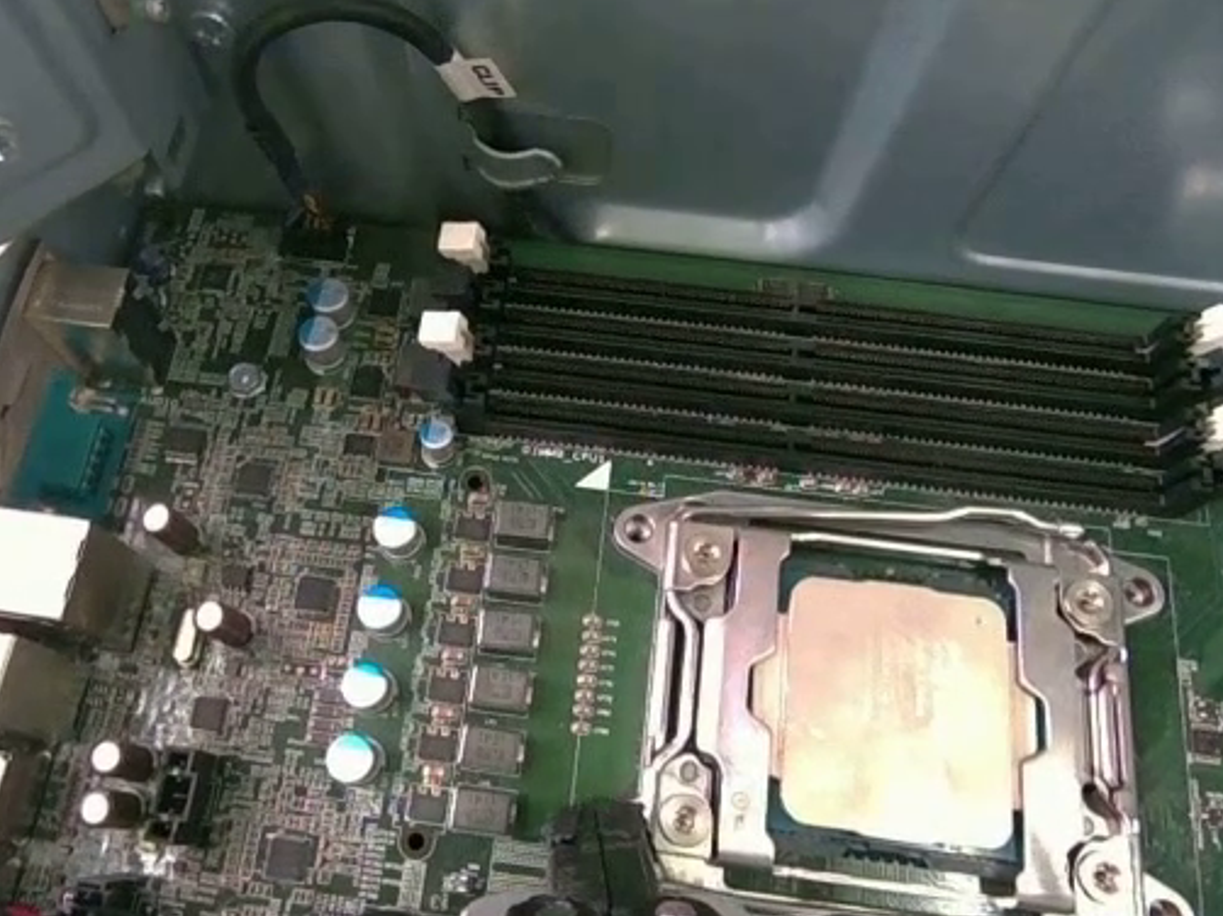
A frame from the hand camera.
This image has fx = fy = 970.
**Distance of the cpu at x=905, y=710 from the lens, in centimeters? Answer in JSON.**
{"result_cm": 16.4}

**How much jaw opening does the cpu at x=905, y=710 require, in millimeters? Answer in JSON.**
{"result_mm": 45}

